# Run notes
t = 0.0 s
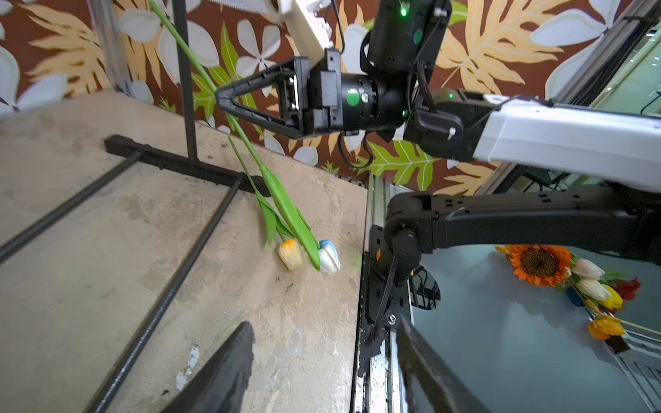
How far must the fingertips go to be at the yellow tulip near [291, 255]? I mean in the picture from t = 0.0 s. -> 27.5 centimeters
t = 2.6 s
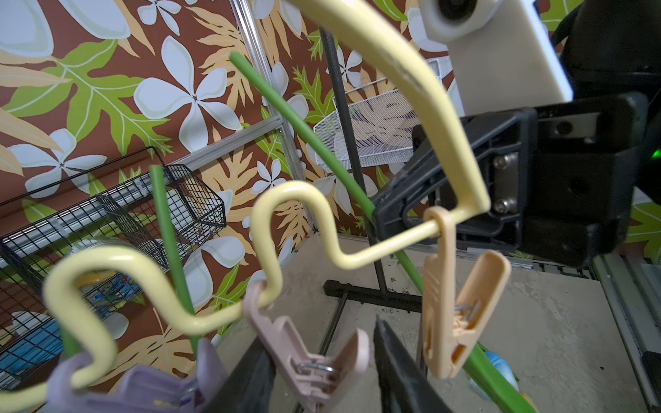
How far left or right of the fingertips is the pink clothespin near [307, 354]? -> 0.8 centimeters left
